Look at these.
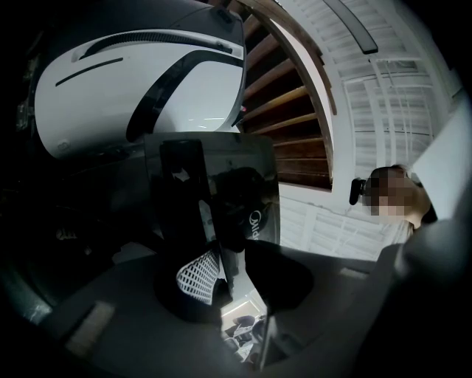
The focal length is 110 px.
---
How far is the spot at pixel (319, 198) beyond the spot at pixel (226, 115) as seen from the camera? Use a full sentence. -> Relative to the camera, the spot at pixel (319, 198) is deeper than the spot at pixel (226, 115) by 0.97 m.
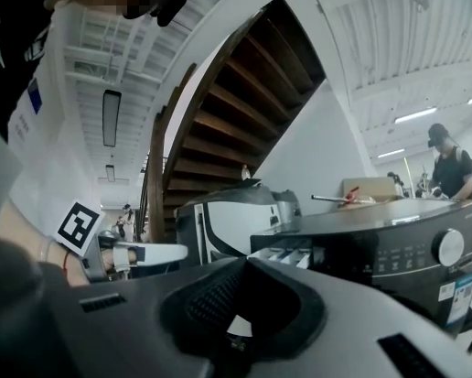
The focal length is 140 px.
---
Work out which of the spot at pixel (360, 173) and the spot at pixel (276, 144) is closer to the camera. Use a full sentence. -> Of the spot at pixel (360, 173) and the spot at pixel (276, 144), the one in front from the camera's view is the spot at pixel (360, 173).
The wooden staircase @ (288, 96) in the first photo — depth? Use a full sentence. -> The wooden staircase @ (288, 96) in the first photo appears at a camera distance of 0.89 m.
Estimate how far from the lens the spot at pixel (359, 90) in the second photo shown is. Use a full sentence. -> Looking through the camera, the spot at pixel (359, 90) in the second photo shown is about 1.54 m away.
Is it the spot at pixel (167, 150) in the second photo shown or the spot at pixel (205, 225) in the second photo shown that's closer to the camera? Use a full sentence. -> Comparing how far the spot at pixel (167, 150) in the second photo shown and the spot at pixel (205, 225) in the second photo shown are from the camera, the nearer is the spot at pixel (205, 225) in the second photo shown.
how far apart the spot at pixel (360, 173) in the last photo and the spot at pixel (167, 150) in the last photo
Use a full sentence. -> Measured in 3D, the distance from the spot at pixel (360, 173) in the last photo to the spot at pixel (167, 150) in the last photo is 2.37 m.
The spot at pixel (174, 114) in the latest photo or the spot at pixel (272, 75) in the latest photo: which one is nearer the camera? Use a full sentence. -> Depth-wise, of the spot at pixel (174, 114) in the latest photo and the spot at pixel (272, 75) in the latest photo, the nearer is the spot at pixel (272, 75) in the latest photo.
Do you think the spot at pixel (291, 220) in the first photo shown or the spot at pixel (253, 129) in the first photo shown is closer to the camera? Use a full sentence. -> Comparing how far the spot at pixel (291, 220) in the first photo shown and the spot at pixel (253, 129) in the first photo shown are from the camera, the nearer is the spot at pixel (253, 129) in the first photo shown.
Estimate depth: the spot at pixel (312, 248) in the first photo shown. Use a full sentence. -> The spot at pixel (312, 248) in the first photo shown sits 1.83 m from the camera.
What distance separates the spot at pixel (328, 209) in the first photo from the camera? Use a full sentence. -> The range from the camera to the spot at pixel (328, 209) in the first photo is 1.30 m.
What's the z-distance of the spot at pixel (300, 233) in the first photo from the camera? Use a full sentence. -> The depth of the spot at pixel (300, 233) in the first photo is 2.02 m.
